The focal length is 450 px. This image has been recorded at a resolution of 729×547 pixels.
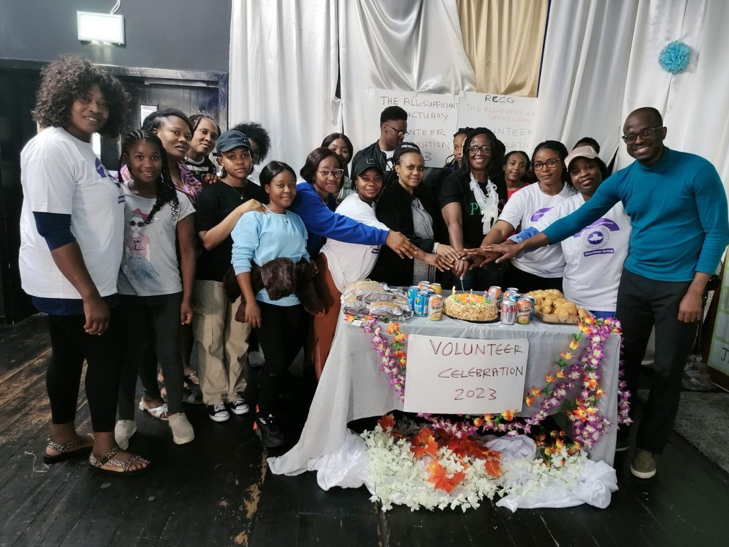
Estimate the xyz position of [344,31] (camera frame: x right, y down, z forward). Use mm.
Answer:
(-152, -1799, 3361)

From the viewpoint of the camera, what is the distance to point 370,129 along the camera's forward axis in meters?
3.48

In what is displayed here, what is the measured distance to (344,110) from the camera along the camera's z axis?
3.44 m

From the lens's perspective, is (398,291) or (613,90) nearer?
(398,291)

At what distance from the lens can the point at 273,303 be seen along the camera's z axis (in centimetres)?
212

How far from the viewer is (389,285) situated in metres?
2.40

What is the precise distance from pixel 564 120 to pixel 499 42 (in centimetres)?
79

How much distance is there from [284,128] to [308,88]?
0.35 meters

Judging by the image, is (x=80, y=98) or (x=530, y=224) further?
(x=530, y=224)

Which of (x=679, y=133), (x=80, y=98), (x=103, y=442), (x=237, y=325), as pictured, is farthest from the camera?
(x=679, y=133)

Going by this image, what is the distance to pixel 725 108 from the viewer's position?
3242 millimetres

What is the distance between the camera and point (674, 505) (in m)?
1.90

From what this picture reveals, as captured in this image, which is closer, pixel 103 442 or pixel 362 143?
pixel 103 442

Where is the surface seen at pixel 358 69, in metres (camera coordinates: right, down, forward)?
(-0.04, -1.55, 3.42)

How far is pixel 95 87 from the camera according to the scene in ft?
5.52

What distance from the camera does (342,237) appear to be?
2.22 metres

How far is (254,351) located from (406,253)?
5.49ft

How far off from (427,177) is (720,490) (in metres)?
2.40

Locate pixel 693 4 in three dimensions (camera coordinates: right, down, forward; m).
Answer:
(2.47, -2.03, 3.40)

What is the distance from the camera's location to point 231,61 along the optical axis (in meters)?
3.36

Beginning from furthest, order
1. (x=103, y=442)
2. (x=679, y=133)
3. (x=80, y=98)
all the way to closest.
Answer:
(x=679, y=133)
(x=103, y=442)
(x=80, y=98)

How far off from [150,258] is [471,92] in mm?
2654

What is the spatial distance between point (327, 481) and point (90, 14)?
375 cm
